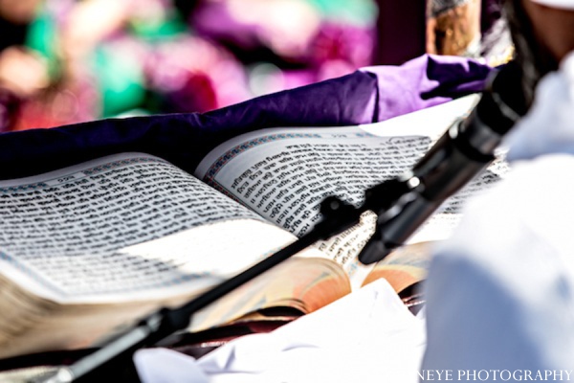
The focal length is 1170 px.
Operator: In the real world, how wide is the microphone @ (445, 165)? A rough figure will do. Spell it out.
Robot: four centimetres
